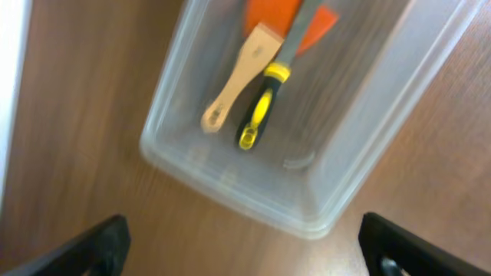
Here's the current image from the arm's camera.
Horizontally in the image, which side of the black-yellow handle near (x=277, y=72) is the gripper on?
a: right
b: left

b

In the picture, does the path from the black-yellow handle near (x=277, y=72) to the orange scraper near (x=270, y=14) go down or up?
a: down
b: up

b

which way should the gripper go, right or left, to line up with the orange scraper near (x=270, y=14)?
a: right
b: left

a

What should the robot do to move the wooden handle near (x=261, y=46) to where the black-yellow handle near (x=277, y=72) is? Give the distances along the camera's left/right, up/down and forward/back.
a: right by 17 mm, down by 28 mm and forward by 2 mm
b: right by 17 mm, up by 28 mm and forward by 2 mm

a

